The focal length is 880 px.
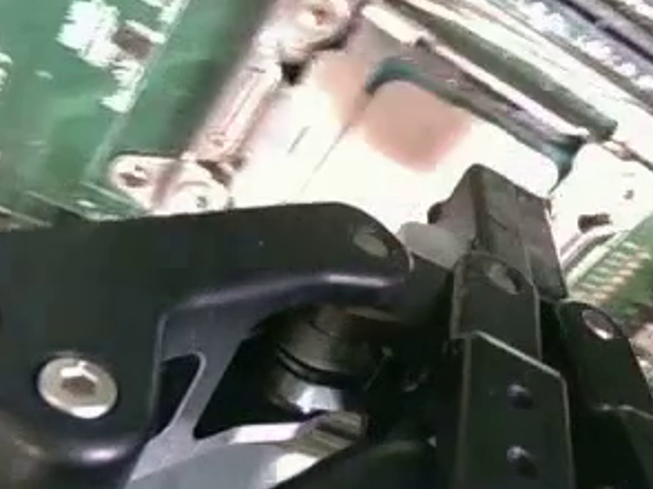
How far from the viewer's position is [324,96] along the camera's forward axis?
15.7 cm

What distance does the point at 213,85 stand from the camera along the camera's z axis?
0.541 feet

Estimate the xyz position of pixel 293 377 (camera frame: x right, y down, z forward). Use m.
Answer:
(-0.004, 0.016, 0.109)

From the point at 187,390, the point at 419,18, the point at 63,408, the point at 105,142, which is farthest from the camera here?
the point at 105,142

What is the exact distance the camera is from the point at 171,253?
9.3 centimetres

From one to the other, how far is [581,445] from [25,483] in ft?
0.204

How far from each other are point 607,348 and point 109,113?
103 millimetres

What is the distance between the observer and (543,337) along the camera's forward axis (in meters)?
0.120

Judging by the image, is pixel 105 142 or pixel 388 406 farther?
pixel 105 142

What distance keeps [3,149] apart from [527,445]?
13.0 cm

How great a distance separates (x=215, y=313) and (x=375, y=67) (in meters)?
0.075

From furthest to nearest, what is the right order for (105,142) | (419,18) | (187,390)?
(105,142), (419,18), (187,390)

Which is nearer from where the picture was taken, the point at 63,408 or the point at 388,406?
the point at 63,408

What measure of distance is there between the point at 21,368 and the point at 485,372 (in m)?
0.045

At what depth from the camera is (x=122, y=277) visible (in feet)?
0.285

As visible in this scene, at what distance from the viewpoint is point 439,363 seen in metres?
0.101

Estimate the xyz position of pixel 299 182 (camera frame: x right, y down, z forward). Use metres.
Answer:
(-0.005, -0.012, 0.170)

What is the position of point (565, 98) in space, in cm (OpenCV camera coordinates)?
(4.5, -2.7, 16.0)

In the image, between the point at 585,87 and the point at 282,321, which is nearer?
the point at 282,321

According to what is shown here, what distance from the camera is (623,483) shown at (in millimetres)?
90

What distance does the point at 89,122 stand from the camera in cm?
17.2

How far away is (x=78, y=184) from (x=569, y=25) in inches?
3.95

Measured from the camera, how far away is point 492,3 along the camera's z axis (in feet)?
0.490
